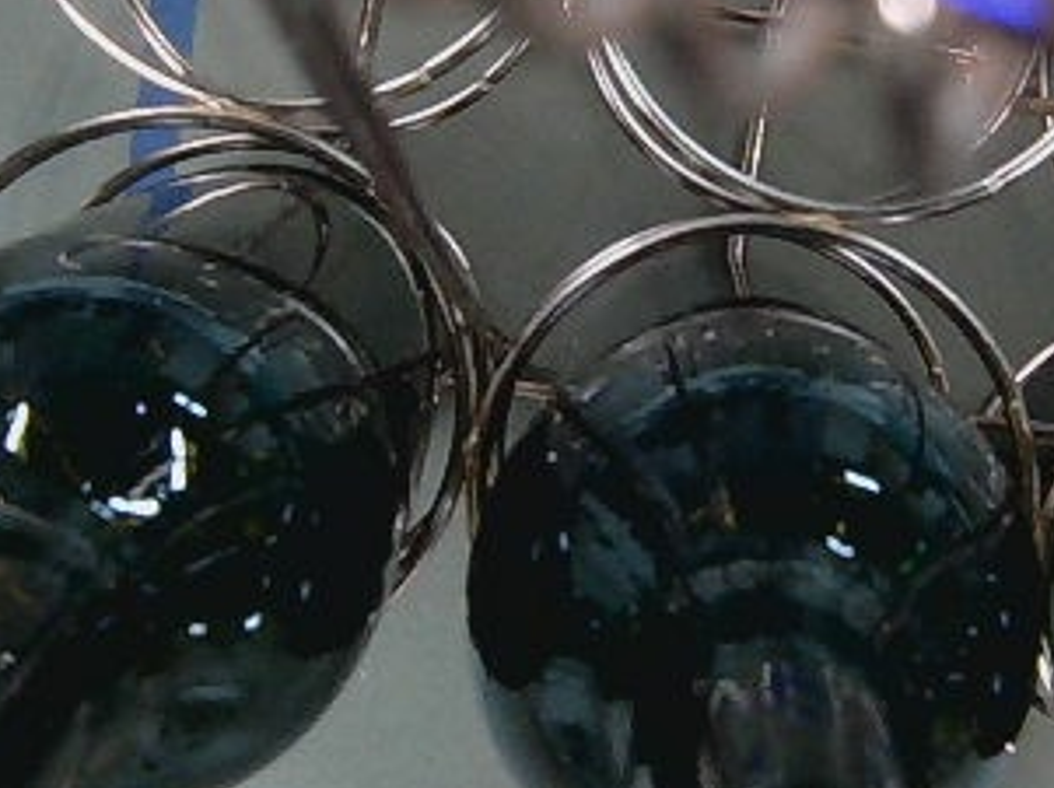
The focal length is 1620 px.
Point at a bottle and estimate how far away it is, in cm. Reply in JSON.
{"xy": [754, 572], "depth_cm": 17.5}
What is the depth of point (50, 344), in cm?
18.0
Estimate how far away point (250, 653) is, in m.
0.18
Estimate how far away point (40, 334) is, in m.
0.18
